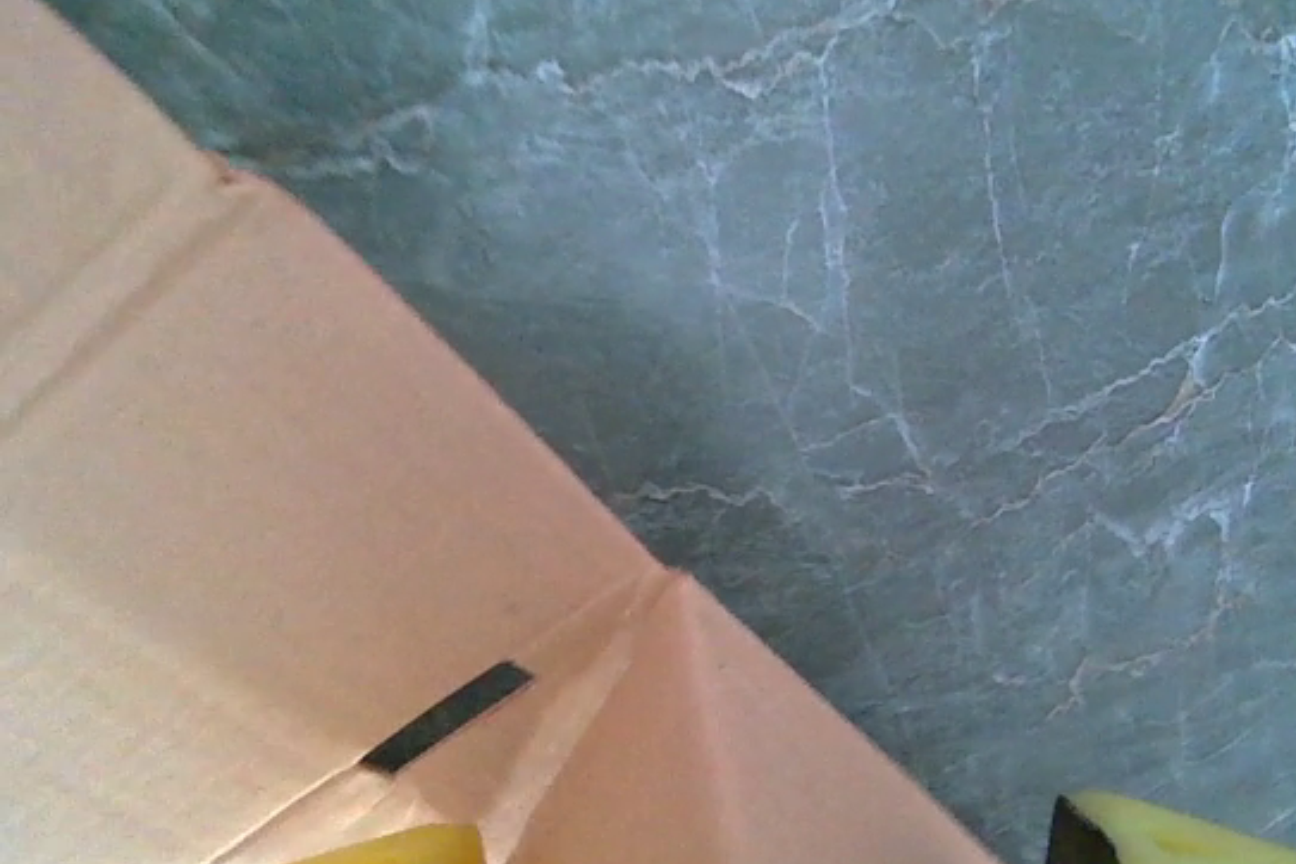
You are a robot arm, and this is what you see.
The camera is 4.2 in above the work surface.
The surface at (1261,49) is 0.0 in above the work surface.
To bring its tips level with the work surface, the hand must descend 1.6 in.
